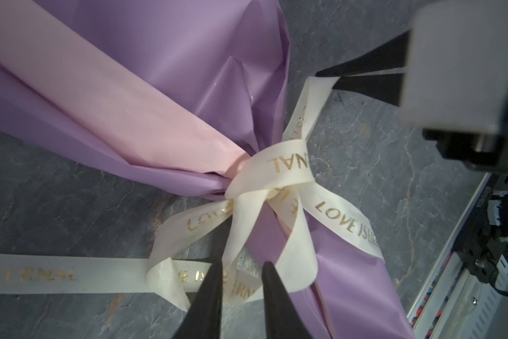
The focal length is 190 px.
In this image, how far are the gripper's fingertips from the cream ribbon seen at (x=284, y=163), in centimetres? No need to be exact. Number only.
6
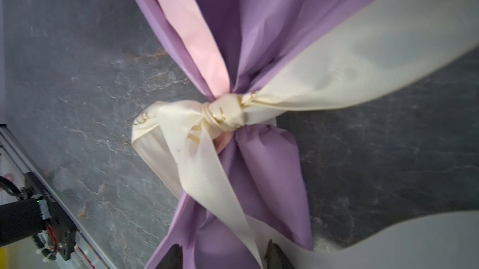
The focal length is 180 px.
In this image, how far are the gripper's fingertips from the cream ribbon seen at (x=225, y=111), in centimetres? No need to be exact. Number only.
7
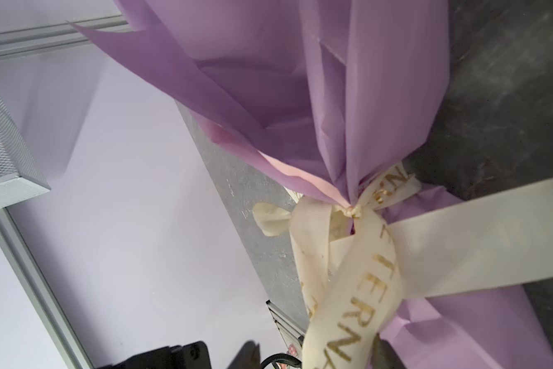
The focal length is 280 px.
In this image, how far are the gripper's fingertips from the cream ribbon seen at (x=347, y=301), in centimetres? No need to be exact. Number only.
2
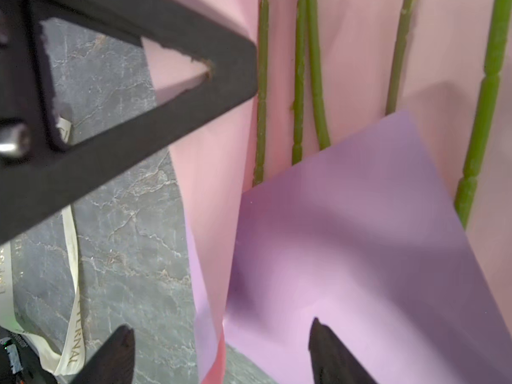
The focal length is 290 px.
In this image, how far are the gripper's fingertips from the stems seen at (x=300, y=44), in centimetres? No need to be exact. Number only.
13
